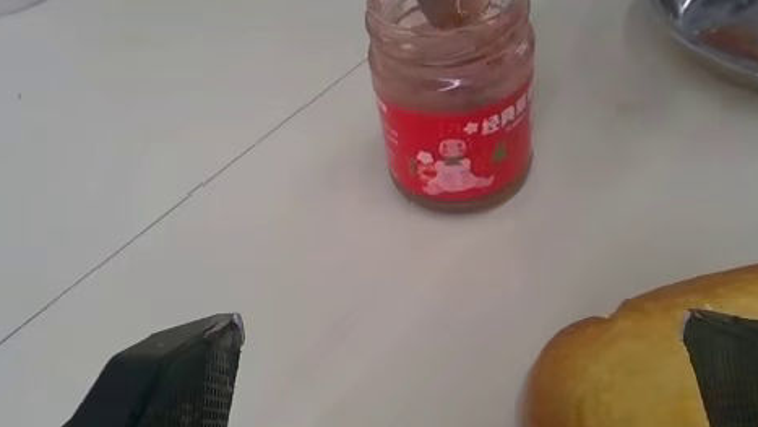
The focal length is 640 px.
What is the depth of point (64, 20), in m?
0.387
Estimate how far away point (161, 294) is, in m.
0.244
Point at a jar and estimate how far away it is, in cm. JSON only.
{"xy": [452, 86], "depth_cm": 19.9}
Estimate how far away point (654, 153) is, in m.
0.256
